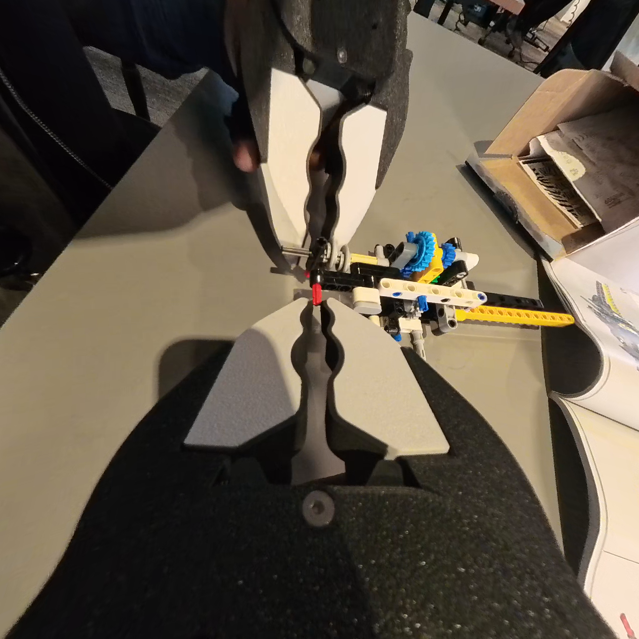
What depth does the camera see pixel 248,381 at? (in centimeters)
Pixel 248,381 sits about 8.1 centimeters away.
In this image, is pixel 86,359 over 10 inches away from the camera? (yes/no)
no
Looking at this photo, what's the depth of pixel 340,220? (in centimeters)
16.1 centimeters, roughly.
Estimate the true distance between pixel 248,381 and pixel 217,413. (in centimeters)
It comes to 1.3 centimeters.
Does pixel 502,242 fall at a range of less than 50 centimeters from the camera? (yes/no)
yes
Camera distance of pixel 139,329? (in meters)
Approximately 0.146 meters.
